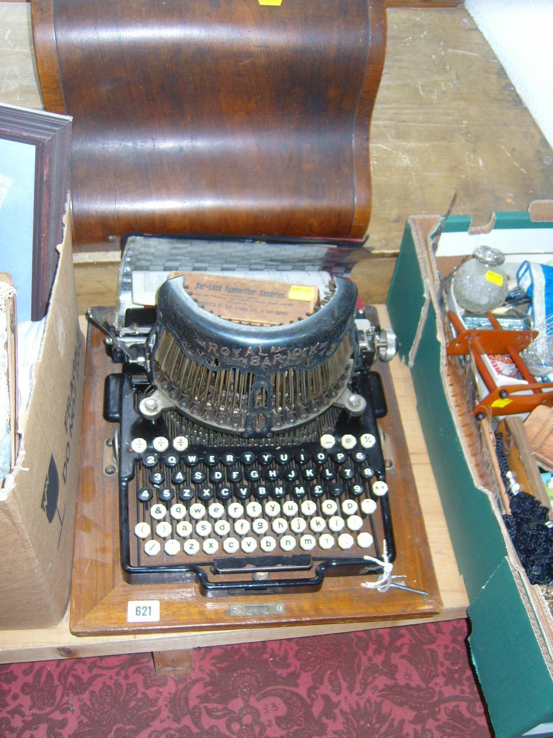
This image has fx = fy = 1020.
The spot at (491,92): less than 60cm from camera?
no
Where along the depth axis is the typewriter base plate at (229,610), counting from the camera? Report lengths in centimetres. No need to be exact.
I'd estimate 101cm.
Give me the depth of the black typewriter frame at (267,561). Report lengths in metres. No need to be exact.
Its depth is about 1.00m.
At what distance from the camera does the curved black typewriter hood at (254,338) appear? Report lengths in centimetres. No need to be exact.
Looks like 91cm.
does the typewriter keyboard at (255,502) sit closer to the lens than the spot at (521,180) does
yes
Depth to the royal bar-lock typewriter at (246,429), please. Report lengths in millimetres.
Maybe 997mm.
